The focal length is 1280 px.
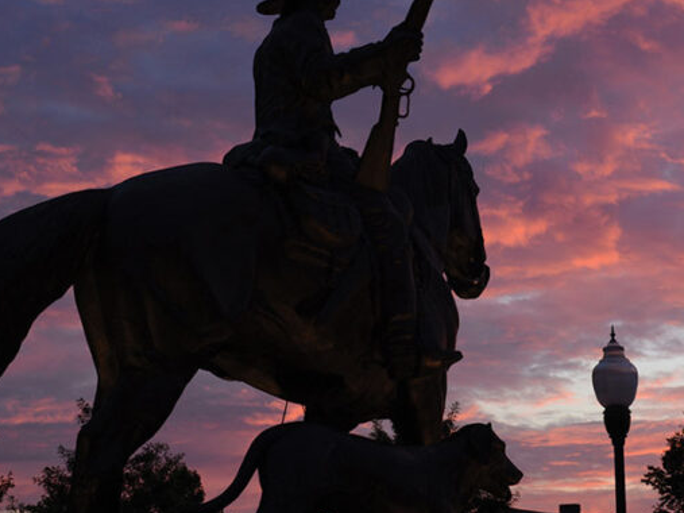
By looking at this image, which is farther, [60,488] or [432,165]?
[60,488]

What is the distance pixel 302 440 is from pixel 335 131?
2.01m

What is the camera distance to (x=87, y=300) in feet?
24.9

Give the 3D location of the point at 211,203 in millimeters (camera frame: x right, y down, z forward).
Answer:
(-745, -303, 7311)

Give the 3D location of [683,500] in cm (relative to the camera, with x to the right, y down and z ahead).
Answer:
(1054, 752, 3938)

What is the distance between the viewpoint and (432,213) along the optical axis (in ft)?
29.8

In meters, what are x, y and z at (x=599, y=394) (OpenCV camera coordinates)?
(2.62, 1.41, 13.00)

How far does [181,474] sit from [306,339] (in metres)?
34.2

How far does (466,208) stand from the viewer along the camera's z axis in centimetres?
942

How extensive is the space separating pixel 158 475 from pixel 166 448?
4962 millimetres

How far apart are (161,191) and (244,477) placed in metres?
1.94

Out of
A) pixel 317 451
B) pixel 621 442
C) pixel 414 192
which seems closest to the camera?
pixel 317 451

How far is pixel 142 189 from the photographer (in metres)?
7.40

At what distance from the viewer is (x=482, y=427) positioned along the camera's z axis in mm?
8267

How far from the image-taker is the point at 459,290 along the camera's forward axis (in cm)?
958

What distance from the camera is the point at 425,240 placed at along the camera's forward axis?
29.2 feet

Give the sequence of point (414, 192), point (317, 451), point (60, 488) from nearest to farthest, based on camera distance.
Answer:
point (317, 451), point (414, 192), point (60, 488)

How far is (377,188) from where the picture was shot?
8406mm

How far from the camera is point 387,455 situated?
7.84 m

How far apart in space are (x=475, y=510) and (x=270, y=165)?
19.0 metres

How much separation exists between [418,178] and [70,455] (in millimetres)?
35385

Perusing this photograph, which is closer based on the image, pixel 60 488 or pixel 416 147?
pixel 416 147
